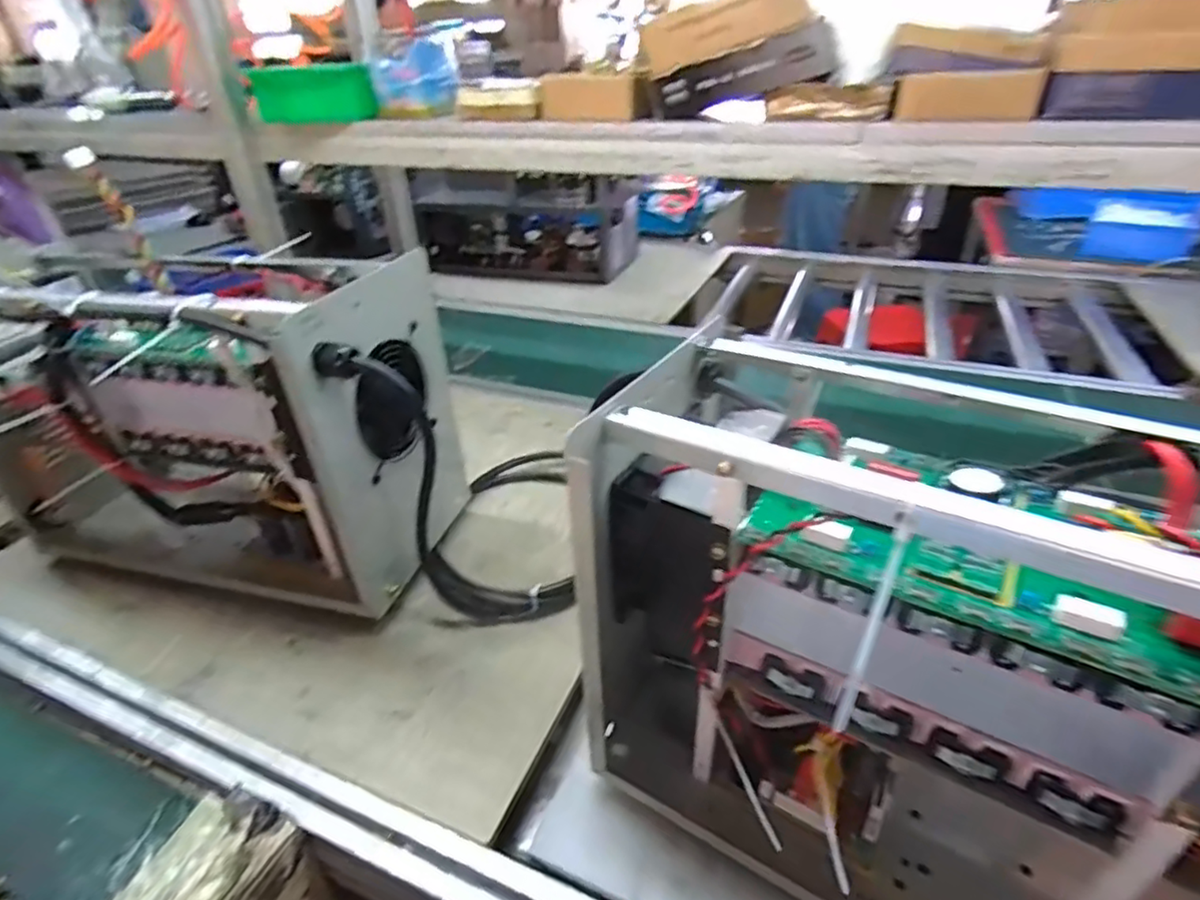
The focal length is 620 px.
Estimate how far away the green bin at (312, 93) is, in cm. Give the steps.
Opposite edges: (250, 96), (374, 89)
Physical size ≈ 18.7 cm
Apparent size = √((374 − 250)² + (96 − 89)²) = 124 px
Depth = focal length × physical size / apparent size = 620 × 18.7 / 124 = 93.5 cm
